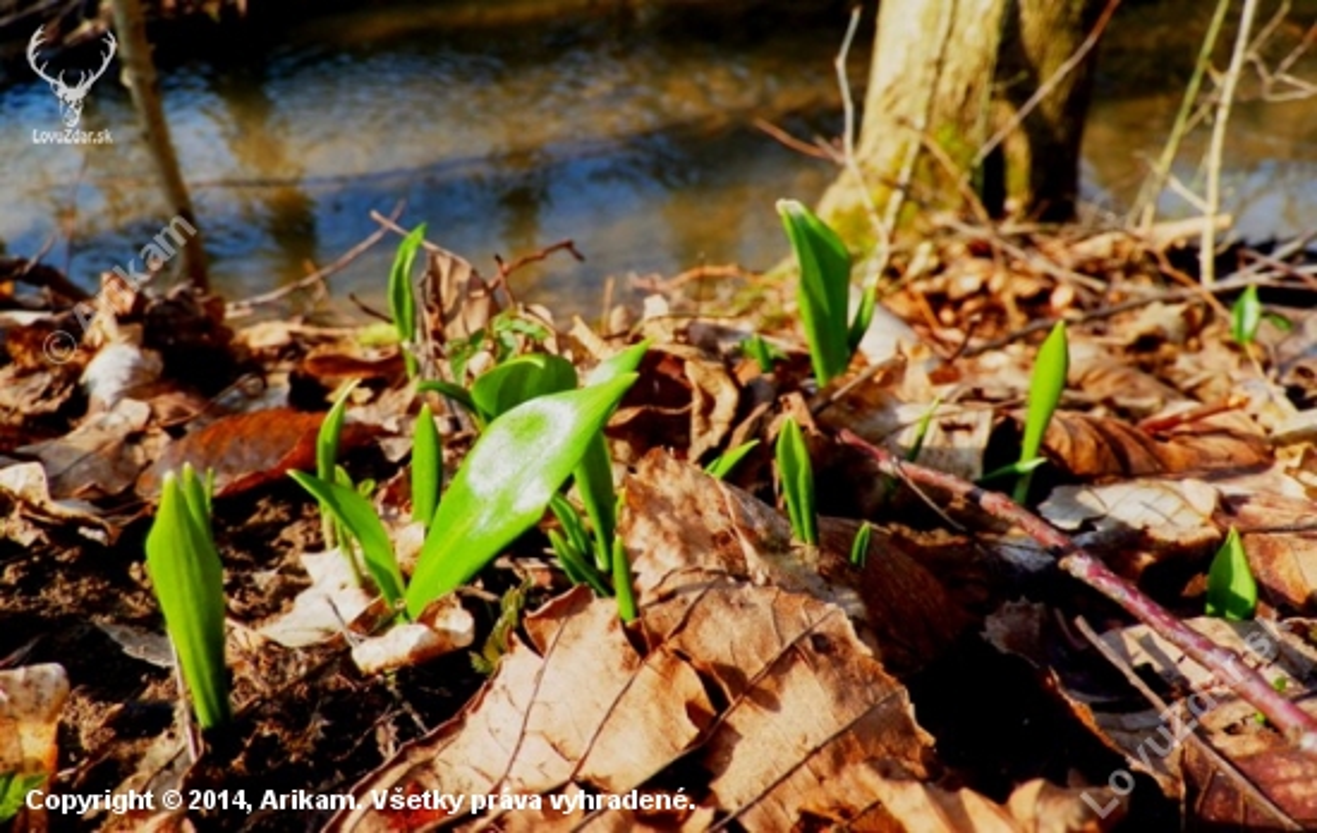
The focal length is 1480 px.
For this image, determine the depth of the small green sprout located at (192, 592). Measure in m. -> approx. 0.338 metres
Taking point (662, 554) as the reference, how far behind it is point (34, 405) in depth? Measure in m. -> approx. 0.125 metres
Say the depth of the curled dry leaf located at (247, 448). Measure in m. -> approx. 0.459 metres
For the log: distance between the curled dry leaf located at (247, 448) and the small green sprout located at (192, 592)? Measure in m. -> approx. 0.126 metres
whats closer to the camera point (1093, 479) or point (73, 348) -> point (1093, 479)
